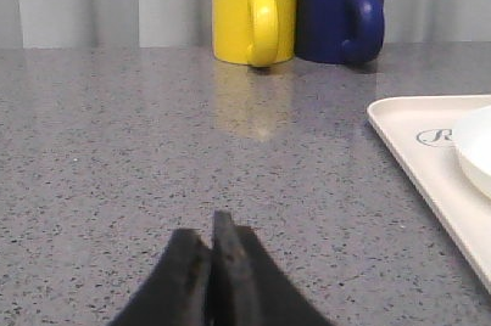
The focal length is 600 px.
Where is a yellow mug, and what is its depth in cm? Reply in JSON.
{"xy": [252, 21], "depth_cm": 56.2}
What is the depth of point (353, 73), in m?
0.57
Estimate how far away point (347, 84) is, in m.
0.54
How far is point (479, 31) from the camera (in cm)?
68.7
